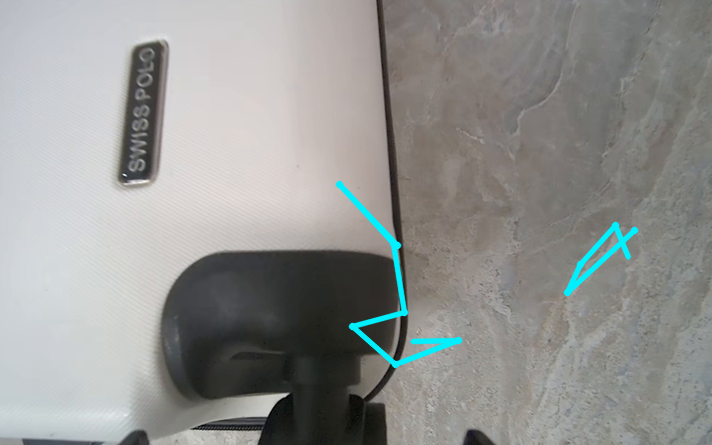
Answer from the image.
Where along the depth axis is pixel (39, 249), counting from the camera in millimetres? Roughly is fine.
112 mm
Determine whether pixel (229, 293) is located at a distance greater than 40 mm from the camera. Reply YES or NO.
YES
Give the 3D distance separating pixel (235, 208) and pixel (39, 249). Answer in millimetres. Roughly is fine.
71 mm
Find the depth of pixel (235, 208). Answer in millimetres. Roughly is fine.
113 mm
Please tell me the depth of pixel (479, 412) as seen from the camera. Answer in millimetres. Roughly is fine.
289 mm
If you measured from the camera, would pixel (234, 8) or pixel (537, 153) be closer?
Pixel (234, 8)
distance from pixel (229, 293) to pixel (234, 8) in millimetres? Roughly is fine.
100 mm
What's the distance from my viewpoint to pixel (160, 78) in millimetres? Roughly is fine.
128 mm
